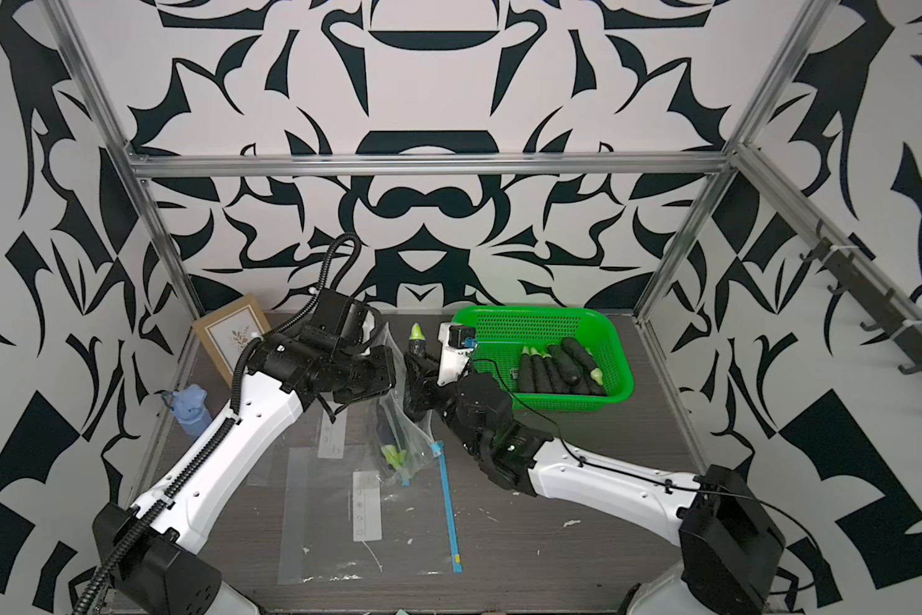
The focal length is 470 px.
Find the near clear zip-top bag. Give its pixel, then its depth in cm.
(388, 525), 88.6 cm
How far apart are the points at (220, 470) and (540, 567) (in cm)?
64.1
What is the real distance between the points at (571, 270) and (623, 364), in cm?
29.0
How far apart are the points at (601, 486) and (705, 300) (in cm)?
73.6
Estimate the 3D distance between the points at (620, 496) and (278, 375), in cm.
38.9
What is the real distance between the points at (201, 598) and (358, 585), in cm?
41.7
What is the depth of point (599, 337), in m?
1.101
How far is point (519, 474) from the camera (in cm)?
59.6
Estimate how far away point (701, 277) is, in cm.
104.6
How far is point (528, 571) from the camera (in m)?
0.845
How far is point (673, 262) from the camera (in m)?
1.118
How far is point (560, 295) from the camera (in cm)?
123.7
